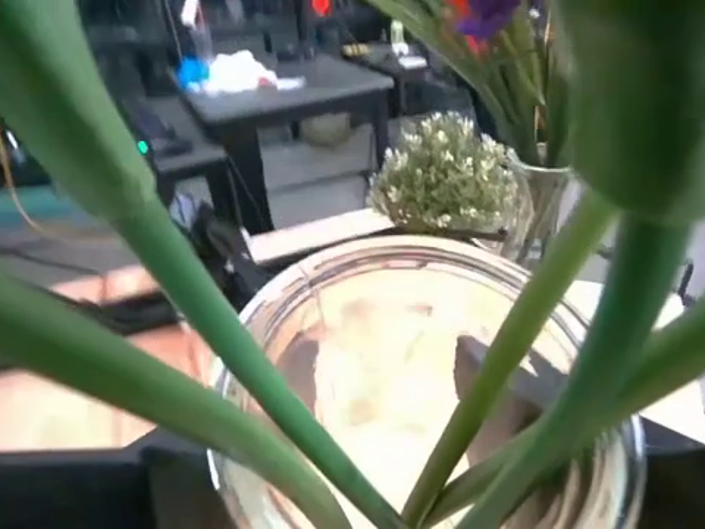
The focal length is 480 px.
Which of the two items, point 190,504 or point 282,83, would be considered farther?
point 282,83

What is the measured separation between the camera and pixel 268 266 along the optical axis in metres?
0.712

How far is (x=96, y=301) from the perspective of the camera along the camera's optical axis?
65.9 centimetres

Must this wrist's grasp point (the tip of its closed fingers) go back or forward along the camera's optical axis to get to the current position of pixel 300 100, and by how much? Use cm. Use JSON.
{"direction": "forward", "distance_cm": 92.4}

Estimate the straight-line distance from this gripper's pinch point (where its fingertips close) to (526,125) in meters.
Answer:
0.201

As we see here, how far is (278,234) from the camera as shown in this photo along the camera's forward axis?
795mm

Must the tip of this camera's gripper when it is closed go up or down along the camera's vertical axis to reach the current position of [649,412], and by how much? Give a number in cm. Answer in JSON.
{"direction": "down", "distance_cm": 7.3}

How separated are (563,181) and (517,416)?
22.8 cm

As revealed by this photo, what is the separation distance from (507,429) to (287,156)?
3.504 meters

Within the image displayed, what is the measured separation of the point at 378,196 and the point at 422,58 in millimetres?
1935

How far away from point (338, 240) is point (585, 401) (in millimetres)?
700

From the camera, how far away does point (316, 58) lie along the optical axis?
1386 millimetres

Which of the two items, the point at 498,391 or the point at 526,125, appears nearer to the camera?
the point at 498,391

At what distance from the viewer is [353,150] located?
3.459m

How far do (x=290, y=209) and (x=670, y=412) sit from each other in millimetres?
2530

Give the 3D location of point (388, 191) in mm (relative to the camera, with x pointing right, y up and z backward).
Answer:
(44, 90, -588)

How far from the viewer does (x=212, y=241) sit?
0.608 meters

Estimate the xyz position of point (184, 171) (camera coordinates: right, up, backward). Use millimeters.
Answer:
(-346, 192, -967)

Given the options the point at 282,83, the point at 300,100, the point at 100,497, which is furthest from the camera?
the point at 282,83

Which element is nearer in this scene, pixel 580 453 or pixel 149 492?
pixel 149 492

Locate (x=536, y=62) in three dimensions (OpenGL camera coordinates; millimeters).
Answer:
(99, 109, -257)

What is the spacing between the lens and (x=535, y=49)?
10.12 inches

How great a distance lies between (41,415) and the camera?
52.0 cm

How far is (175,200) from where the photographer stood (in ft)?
1.879

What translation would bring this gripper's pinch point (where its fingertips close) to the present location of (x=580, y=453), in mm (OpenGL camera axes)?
(21, -5, 49)

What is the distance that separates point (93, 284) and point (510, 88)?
687 millimetres

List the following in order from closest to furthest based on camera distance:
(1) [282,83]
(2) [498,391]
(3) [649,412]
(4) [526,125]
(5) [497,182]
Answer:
(2) [498,391] < (4) [526,125] < (3) [649,412] < (5) [497,182] < (1) [282,83]
